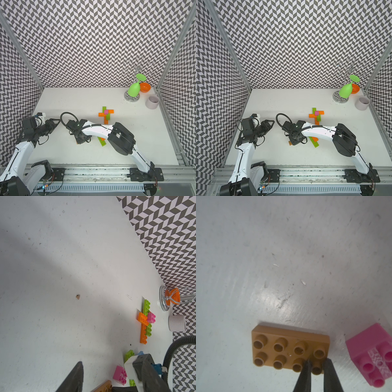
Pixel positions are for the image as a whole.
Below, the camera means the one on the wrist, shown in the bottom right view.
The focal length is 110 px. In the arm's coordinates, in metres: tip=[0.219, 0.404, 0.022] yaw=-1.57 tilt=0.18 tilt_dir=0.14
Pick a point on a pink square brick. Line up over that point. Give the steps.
Pink square brick: pixel (375, 355)
Spot straight below the gripper: (312, 363)
Error right in the image ≈ 0.045 m
Error up in the image ≈ 0.017 m
Image right, in the arm's axes = (cos(yaw), sin(yaw)) = (cos(-1.57), sin(-1.57)) = (0.001, -1.000)
Image up, in the arm's axes = (-sin(yaw), cos(yaw)) = (1.000, 0.001)
Move = error right * image right + error up * image up = 0.045 * (0.001, -1.000) + 0.017 * (1.000, 0.001) = (0.017, -0.045) m
Goal = tip + move = (0.219, 0.404) + (0.017, -0.045) = (0.236, 0.359) m
Distance to move = sqrt(0.017^2 + (-0.045)^2) = 0.048 m
Lined up before the move (within 0.02 m)? 0.048 >= 0.02, so no
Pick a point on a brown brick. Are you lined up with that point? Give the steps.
Brown brick: pixel (287, 350)
Spot straight below the gripper: (312, 363)
Error right in the image ≈ -0.020 m
Error up in the image ≈ 0.012 m
Image right, in the arm's axes = (cos(yaw), sin(yaw)) = (cos(-1.57), sin(-1.57)) = (0.001, -1.000)
Image up, in the arm's axes = (-sin(yaw), cos(yaw)) = (1.000, 0.001)
Move = error right * image right + error up * image up = -0.020 * (0.001, -1.000) + 0.012 * (1.000, 0.001) = (0.012, 0.020) m
Goal = tip + move = (0.219, 0.404) + (0.012, 0.020) = (0.231, 0.424) m
Distance to move = sqrt(0.012^2 + 0.020^2) = 0.023 m
Lined up (within 0.02 m)? 0.023 >= 0.02, so no
